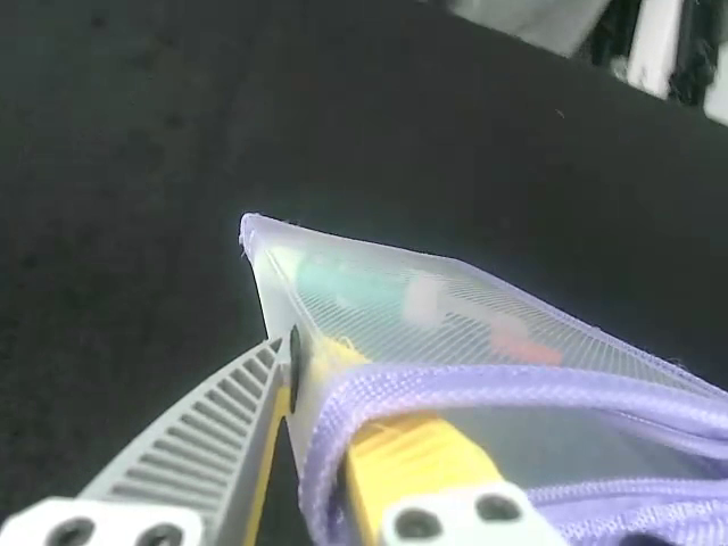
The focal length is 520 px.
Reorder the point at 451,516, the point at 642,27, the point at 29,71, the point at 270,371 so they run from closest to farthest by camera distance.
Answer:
1. the point at 451,516
2. the point at 270,371
3. the point at 29,71
4. the point at 642,27

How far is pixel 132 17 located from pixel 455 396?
0.303m

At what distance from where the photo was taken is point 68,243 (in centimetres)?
28.0

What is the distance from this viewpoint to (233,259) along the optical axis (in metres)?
0.293

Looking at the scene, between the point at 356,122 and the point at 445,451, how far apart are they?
257 mm

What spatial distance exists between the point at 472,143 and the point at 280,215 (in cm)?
13.0

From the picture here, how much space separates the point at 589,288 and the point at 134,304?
0.270 metres

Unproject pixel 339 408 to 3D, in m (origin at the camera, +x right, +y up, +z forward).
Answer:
(-0.002, -0.027, 0.098)

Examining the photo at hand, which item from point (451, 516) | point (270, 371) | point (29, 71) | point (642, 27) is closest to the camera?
point (451, 516)

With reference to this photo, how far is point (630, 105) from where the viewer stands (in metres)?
0.349

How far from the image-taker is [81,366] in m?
0.272

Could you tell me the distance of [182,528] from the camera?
7.0 cm

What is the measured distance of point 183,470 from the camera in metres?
0.086

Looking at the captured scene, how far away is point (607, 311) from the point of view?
325 mm

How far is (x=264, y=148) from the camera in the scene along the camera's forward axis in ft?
1.003

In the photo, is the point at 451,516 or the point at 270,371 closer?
the point at 451,516

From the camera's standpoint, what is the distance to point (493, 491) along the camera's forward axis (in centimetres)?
7.6

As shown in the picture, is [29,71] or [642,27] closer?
[29,71]

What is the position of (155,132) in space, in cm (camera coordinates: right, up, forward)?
(-11.2, 7.6, 29.7)

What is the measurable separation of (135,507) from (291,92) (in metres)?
0.278

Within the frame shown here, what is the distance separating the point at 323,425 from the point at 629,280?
29.5cm

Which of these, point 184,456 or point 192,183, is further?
point 192,183

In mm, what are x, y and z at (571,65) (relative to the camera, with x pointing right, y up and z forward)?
(147, 134, 346)
